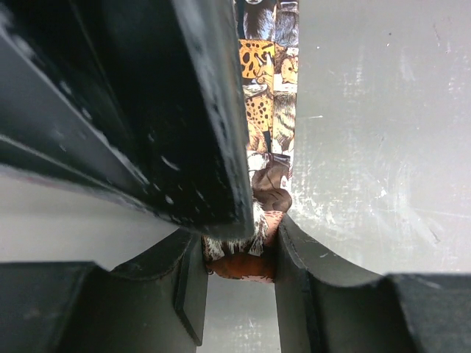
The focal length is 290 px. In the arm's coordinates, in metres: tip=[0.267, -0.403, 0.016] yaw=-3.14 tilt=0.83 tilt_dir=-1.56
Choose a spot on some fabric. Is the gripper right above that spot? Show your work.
Fabric: pixel (243, 254)
Going straight down, the gripper lands at: (241, 213)
Offset right in the picture ≈ 0.002 m
Offset up in the picture ≈ -0.011 m
Picture right, in the arm's axes = (cos(yaw), sin(yaw)) = (cos(-3.14), sin(-3.14)) = (-1.000, -0.002)
Picture up, in the arm's axes = (-sin(yaw), cos(yaw)) = (0.002, -1.000)
Move = offset right * picture right + offset up * picture up = 0.002 * (-1.000, -0.002) + (-0.011) * (0.002, -1.000) = (-0.002, 0.011) m
Target = tip + move = (0.267, -0.403) + (-0.002, 0.011) = (0.265, -0.392) m
Length of the move = sqrt((-0.002)^2 + 0.011^2) = 0.011 m
Lined up (within 0.02 m)? 0.011 < 0.02, so yes
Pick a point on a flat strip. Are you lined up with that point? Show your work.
Flat strip: pixel (268, 110)
Going straight down, the gripper lands at: (241, 213)
Offset right in the picture ≈ 0.013 m
Offset up in the picture ≈ 0.050 m
Picture right, in the arm's axes = (cos(yaw), sin(yaw)) = (cos(-3.14), sin(-3.14)) = (-1.000, -0.002)
Picture up, in the arm's axes = (-sin(yaw), cos(yaw)) = (0.002, -1.000)
Move = offset right * picture right + offset up * picture up = 0.013 * (-1.000, -0.002) + 0.050 * (0.002, -1.000) = (-0.013, -0.050) m
Target = tip + move = (0.267, -0.403) + (-0.013, -0.050) = (0.254, -0.453) m
Length of the move = sqrt((-0.013)^2 + (-0.050)^2) = 0.052 m
Lined up (within 0.02 m)? 0.052 >= 0.02, so no
